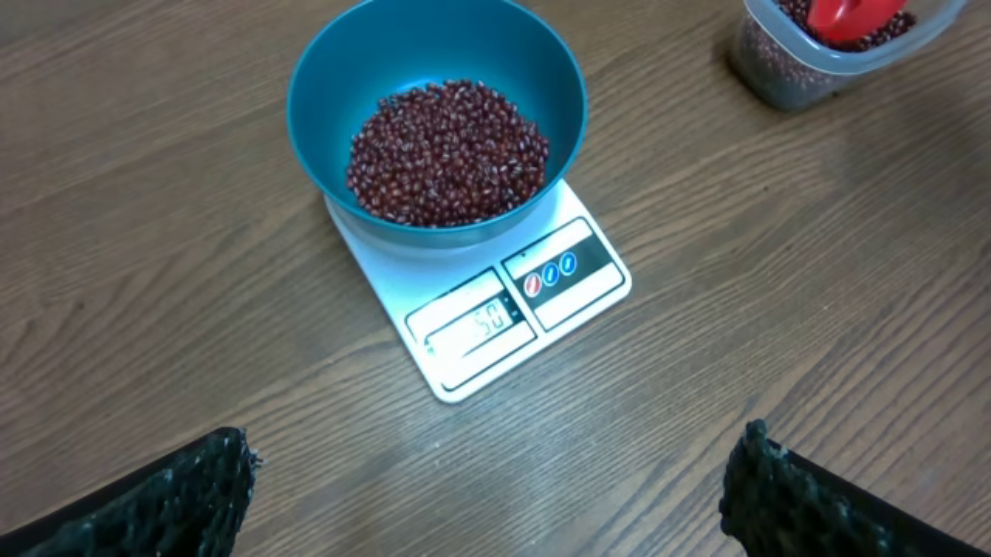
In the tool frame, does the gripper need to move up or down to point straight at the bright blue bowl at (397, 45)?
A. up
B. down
A.
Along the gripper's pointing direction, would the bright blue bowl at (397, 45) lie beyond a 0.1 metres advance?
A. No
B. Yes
B.
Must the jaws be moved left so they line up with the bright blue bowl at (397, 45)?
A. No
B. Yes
B.
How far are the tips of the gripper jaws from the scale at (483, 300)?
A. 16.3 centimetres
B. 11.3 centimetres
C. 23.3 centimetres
C.
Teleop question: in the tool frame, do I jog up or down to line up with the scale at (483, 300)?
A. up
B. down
B.
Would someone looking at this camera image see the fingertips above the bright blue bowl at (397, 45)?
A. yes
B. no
B.
